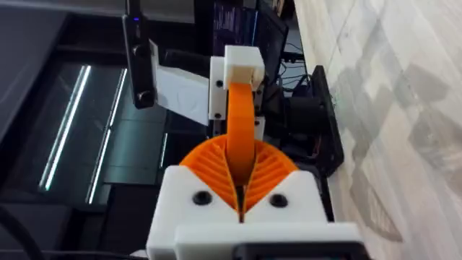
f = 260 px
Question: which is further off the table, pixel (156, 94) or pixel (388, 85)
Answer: The one that's higher is pixel (156, 94).

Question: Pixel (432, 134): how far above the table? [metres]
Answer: Relative to the table, the height of pixel (432, 134) is 0.000 m.

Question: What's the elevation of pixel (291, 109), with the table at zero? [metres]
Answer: Relative to the table, the height of pixel (291, 109) is 0.068 m.

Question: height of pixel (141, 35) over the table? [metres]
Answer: Measured up from the table, pixel (141, 35) is at 0.285 m.

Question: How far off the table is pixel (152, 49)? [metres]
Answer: Measured up from the table, pixel (152, 49) is at 0.274 m.

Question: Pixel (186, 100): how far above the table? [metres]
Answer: Relative to the table, the height of pixel (186, 100) is 0.226 m.

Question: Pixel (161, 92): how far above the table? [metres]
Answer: Relative to the table, the height of pixel (161, 92) is 0.262 m.

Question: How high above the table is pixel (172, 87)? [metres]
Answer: Measured up from the table, pixel (172, 87) is at 0.246 m.

